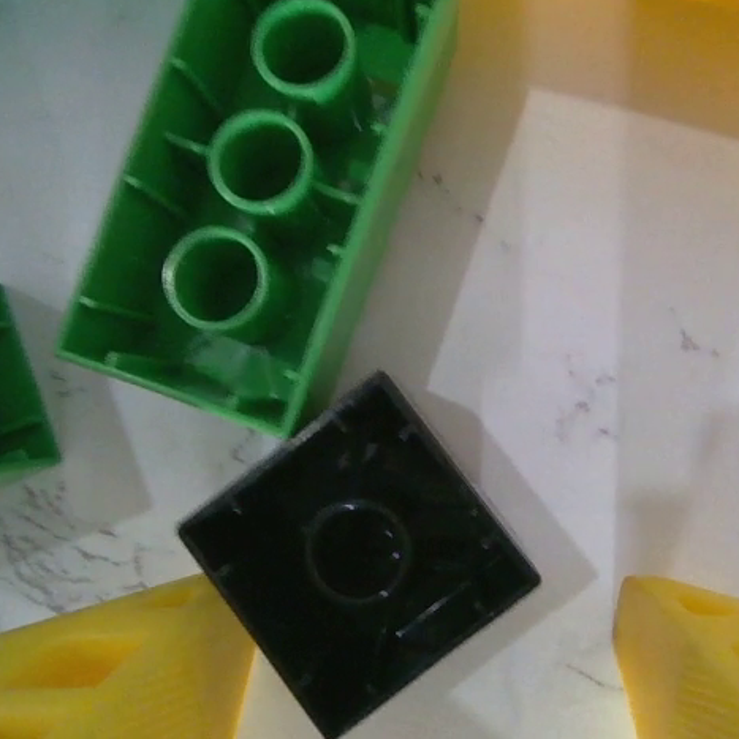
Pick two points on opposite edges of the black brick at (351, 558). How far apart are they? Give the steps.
True span ≈ 3.3 cm
Edge pixels: (251, 635), (463, 474)
Apparent span = √((463 - 251)² + (635 - 474)²) = 266 px
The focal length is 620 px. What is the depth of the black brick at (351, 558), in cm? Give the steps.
Depth = focal length · true span / apparent span = 620 · 3.3 / 266 = 7.7 cm
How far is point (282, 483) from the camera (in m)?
0.08
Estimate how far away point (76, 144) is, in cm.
10.2
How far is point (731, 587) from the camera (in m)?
0.09
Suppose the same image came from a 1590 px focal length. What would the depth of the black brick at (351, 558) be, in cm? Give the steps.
Depth = focal length · true span / apparent span = 1590 · 3.3 / 266 = 19.7 cm
